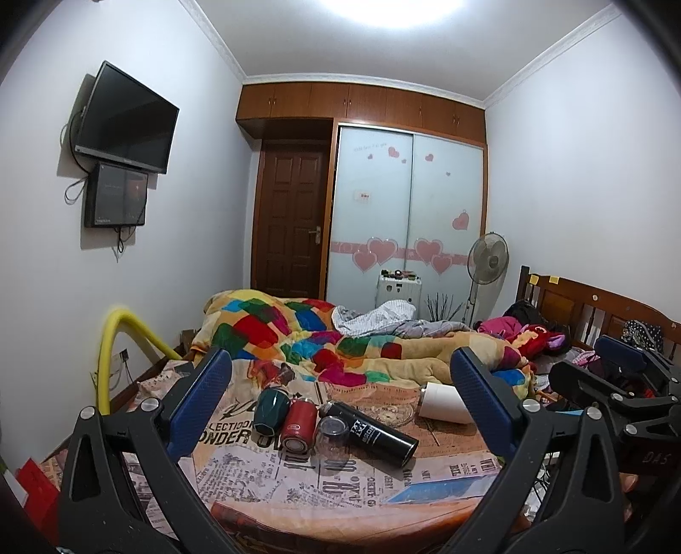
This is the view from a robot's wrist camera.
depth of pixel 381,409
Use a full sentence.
In this image, the depth of pixel 381,409 is roughly 54.2cm.
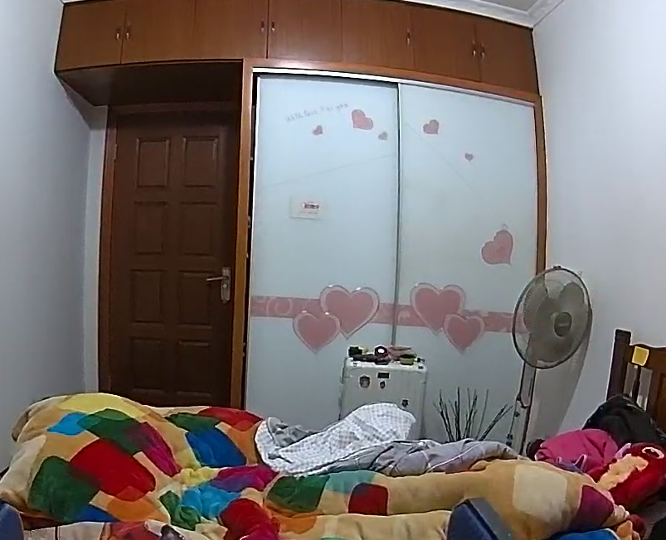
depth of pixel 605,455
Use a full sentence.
In this image, the depth of pixel 605,455 is roughly 136.3cm.
